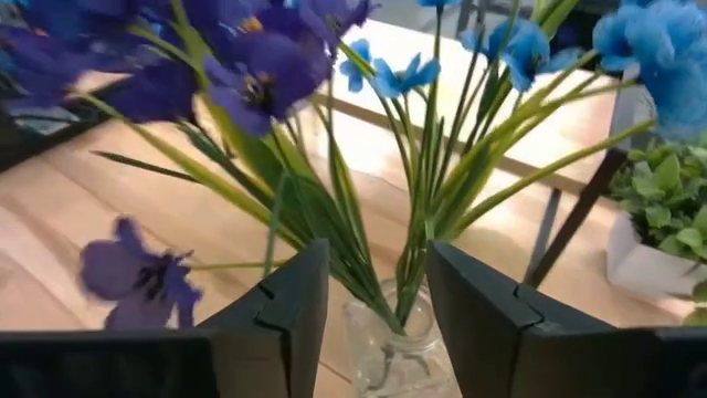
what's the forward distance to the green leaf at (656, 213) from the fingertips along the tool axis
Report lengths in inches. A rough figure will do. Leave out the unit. 6
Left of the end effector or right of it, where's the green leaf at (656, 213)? right
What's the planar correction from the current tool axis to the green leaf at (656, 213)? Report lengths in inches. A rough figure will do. right by 9, down by 2
